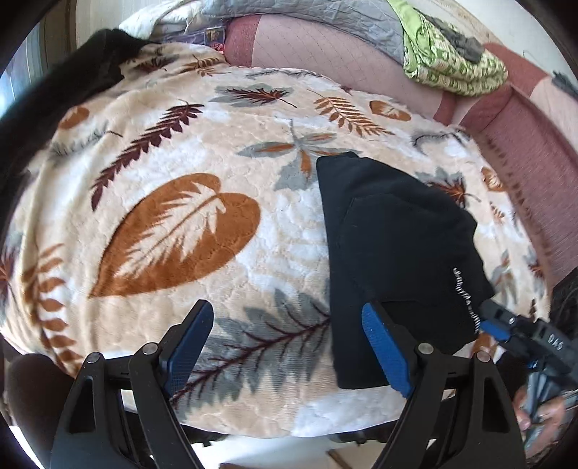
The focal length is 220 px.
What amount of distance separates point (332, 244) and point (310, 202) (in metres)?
0.07

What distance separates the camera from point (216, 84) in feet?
1.13

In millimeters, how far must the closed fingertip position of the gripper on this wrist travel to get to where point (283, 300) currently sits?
30

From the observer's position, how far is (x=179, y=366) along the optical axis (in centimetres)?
6.8

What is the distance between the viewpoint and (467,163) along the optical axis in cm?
33.6

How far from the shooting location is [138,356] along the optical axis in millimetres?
60

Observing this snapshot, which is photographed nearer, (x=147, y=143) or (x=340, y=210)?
(x=340, y=210)

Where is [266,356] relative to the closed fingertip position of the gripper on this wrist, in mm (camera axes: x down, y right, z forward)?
(45, -14, 8)

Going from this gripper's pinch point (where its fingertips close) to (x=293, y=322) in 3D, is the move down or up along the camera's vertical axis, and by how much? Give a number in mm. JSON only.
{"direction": "down", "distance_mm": 24}

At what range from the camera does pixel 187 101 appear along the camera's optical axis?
284 millimetres

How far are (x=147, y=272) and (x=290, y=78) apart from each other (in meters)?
0.50

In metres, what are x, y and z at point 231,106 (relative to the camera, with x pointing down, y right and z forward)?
(-0.210, -0.088, 0.291)

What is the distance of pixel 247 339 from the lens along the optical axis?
14.1 centimetres

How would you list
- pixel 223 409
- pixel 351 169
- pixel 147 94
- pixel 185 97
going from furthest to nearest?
pixel 185 97 → pixel 147 94 → pixel 351 169 → pixel 223 409

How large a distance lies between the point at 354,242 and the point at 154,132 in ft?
0.93

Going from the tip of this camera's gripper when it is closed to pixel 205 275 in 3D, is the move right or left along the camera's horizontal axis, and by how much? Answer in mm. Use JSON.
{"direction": "left", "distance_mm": 60}

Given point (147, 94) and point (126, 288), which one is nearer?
point (126, 288)

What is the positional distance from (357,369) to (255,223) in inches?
5.45

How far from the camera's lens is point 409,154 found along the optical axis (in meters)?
0.33

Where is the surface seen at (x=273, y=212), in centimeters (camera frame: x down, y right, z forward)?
(-2.6, -1.3, 20.0)

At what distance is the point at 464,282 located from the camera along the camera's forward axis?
0.15 meters

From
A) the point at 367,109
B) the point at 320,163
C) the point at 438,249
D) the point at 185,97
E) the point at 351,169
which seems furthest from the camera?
the point at 367,109

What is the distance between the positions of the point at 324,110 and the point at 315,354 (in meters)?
0.38

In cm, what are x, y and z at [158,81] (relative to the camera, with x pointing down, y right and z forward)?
(-29.5, -23.8, 27.5)

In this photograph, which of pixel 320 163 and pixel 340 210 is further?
pixel 320 163

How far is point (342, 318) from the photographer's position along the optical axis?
13.5 cm

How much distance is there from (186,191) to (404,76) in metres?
0.70
